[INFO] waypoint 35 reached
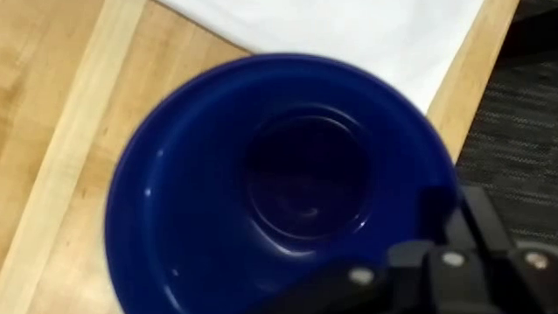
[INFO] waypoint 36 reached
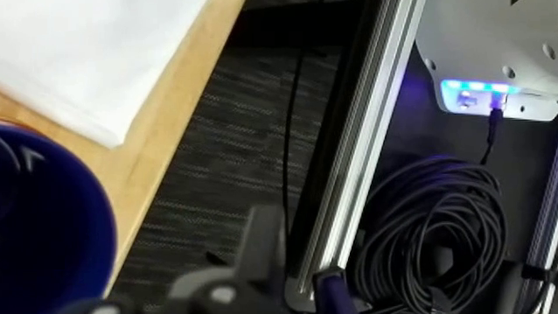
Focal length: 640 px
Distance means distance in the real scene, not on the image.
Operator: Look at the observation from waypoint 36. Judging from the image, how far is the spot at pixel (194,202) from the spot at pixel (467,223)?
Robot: Close to 109.5 centimeters.
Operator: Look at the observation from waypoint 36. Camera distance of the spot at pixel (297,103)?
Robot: About 170.7 centimeters from the camera.
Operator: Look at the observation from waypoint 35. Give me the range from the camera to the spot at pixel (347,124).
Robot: That's 20.5 centimeters.
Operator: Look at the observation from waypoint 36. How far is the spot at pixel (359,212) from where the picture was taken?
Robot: That's 52.7 centimeters.
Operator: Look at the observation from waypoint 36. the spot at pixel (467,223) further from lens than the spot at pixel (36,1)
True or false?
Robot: true
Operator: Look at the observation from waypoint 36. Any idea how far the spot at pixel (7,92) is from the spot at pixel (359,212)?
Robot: Close to 27.3 centimeters.
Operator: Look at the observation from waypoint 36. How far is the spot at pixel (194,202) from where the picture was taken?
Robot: That's 159.6 centimeters.
